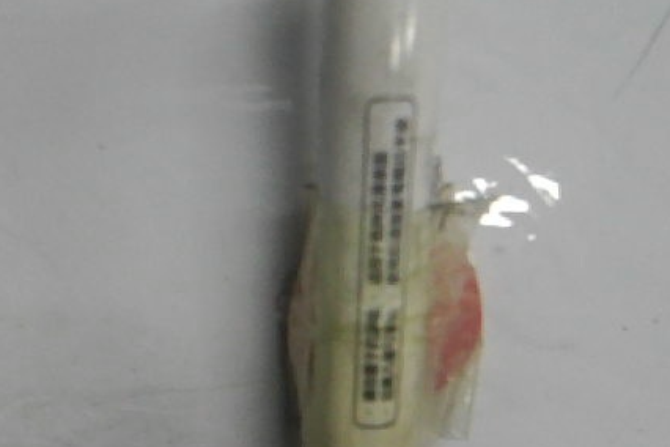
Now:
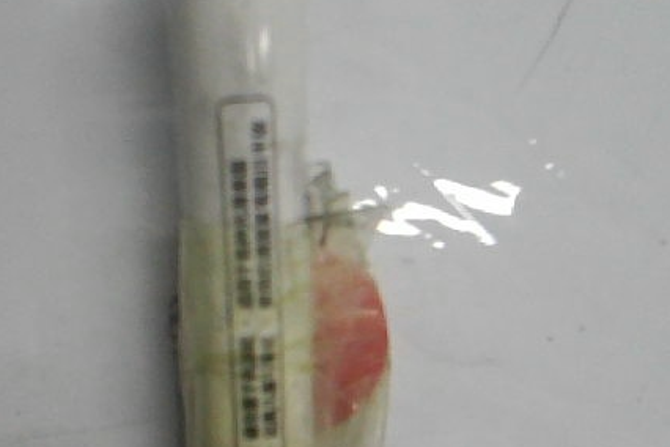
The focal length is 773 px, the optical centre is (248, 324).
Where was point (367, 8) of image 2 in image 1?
[481, 15]
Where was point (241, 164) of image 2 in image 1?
[383, 156]
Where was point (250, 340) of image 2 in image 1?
[376, 313]
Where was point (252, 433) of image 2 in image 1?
[370, 396]
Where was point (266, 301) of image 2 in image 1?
[394, 278]
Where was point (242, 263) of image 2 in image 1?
[376, 244]
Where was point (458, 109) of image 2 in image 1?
[557, 112]
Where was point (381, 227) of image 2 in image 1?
[482, 217]
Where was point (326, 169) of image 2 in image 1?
[438, 162]
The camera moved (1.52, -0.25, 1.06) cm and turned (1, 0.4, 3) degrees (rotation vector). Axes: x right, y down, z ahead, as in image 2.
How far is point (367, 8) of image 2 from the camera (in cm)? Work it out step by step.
Same point in image 1: (481, 15)
Lens distortion: small
Without the rotation = (481, 15) rotated by (-1, -0.4, -3) degrees = (458, 20)
Shift in x = 458 − 367 = 91 px
Pixels from centre = 458 − 248 = 210 px
Depth = (focal length × move right − pixels from centre × move ahead) / shift = (773 × 1.52 − 210 × 1.06) / 91 = (1174.96 − 222.6) / 91 = 952.36 / 91 = 10.5 cm
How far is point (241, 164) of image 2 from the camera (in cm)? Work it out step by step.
Same point in image 1: (383, 156)
Lens distortion: small
Without the rotation = (383, 156) rotated by (-1, -0.4, -3) degrees = (368, 164)
Shift in x = 368 − 241 = 127 px
Pixels from centre = 368 − 248 = 120 px
Depth = (focal length × move right − pixels from centre × move ahead) / shift = (773 × 1.52 − 120 × 1.06) / 127 = (1174.96 − 127.2) / 127 = 1047.76 / 127 = 8.3 cm
